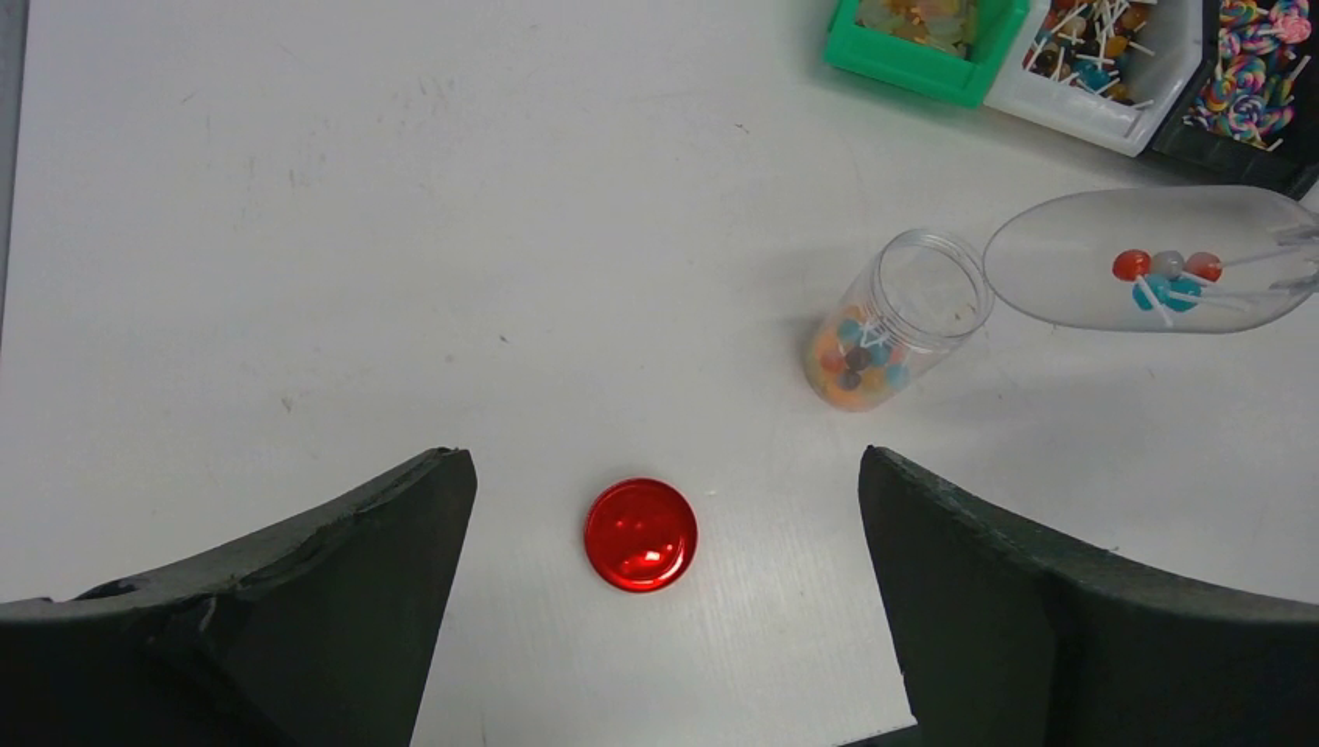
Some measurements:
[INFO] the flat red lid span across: 6.6 centimetres
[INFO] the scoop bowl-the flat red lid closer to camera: The scoop bowl
